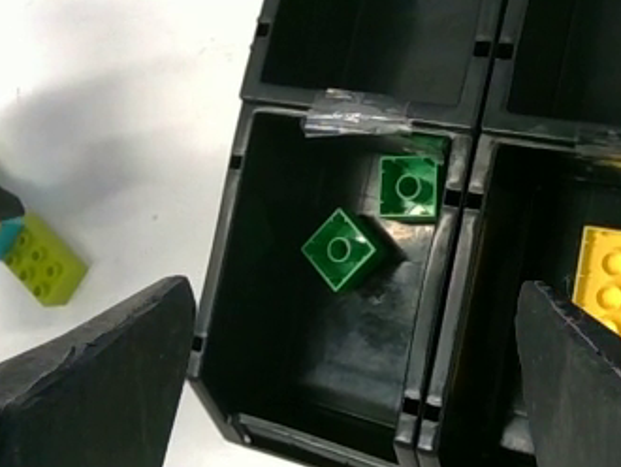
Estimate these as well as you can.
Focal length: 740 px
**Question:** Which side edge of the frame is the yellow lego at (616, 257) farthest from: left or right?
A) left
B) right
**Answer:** A

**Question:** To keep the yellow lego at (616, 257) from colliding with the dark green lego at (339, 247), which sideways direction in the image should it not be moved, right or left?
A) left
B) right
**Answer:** A

